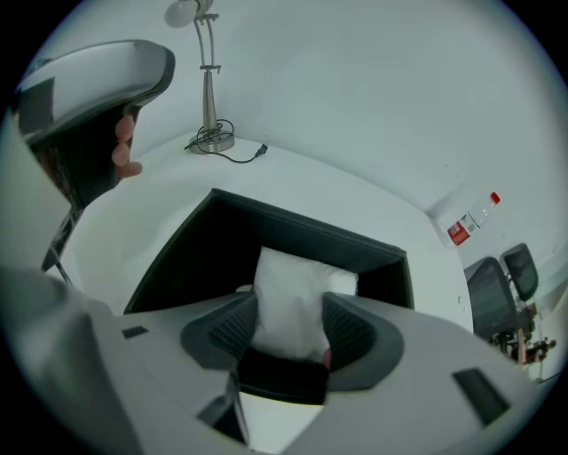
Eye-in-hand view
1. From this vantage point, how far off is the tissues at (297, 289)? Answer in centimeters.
10 centimeters
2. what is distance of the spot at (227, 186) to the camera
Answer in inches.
11 inches
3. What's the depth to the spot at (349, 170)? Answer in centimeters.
40 centimeters
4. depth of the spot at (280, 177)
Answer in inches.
12 inches
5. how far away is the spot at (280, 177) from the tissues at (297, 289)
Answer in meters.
0.27 meters
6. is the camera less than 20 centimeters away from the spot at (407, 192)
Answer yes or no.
no
